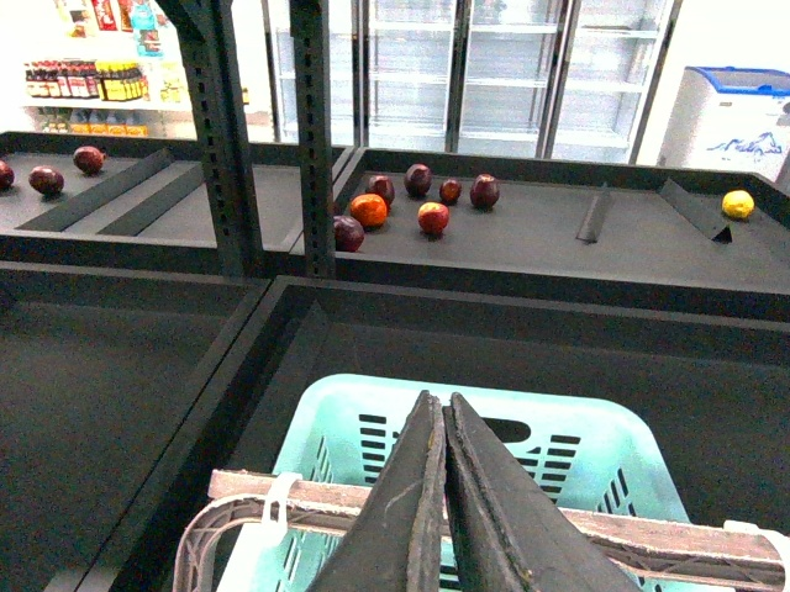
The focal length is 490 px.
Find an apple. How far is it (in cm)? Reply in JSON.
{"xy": [435, 215], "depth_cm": 121.7}
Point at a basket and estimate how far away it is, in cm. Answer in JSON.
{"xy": [588, 450], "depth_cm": 43.1}
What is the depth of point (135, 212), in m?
1.214
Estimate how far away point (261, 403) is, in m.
0.668
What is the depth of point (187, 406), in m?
0.591
